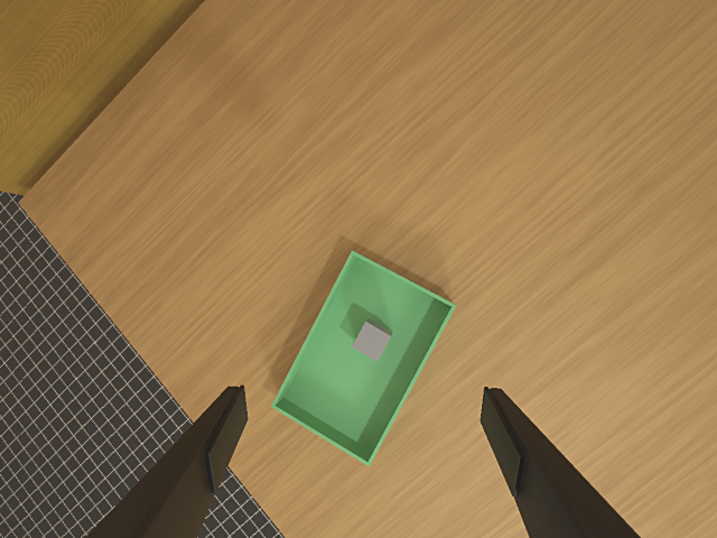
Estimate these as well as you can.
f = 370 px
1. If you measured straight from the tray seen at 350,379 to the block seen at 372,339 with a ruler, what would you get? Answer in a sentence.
The distance is about 0.071 m.
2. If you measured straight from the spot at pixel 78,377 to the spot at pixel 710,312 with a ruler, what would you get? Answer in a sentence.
The distance is about 1.704 m.
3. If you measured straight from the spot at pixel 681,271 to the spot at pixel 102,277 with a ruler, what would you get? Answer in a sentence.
The distance is about 0.702 m.
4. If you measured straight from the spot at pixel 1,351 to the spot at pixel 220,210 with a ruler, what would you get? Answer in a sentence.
The distance is about 1.513 m.
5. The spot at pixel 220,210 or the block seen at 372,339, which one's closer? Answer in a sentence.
The block seen at 372,339 is closer.
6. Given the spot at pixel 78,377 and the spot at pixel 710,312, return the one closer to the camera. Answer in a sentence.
The spot at pixel 710,312 sits closer.
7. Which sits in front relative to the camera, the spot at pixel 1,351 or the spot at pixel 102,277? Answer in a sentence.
I'd say the spot at pixel 102,277.
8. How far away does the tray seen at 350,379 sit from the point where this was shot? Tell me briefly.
0.442 m from the camera.
